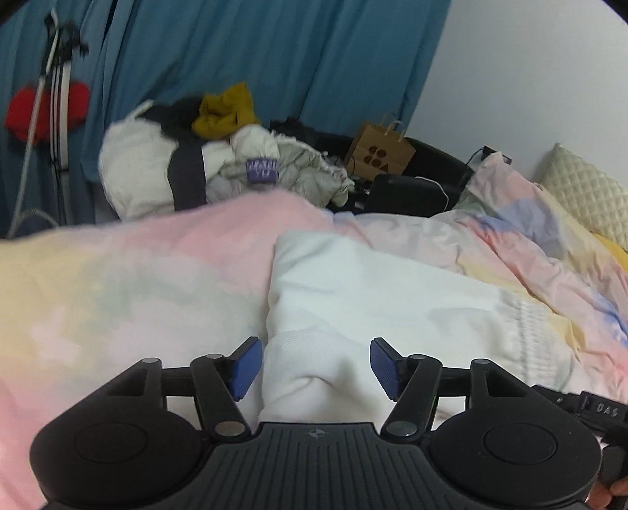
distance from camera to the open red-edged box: no open red-edged box visible
brown paper bag pixel: (x=378, y=155)
pastel duvet position in the image: (x=117, y=298)
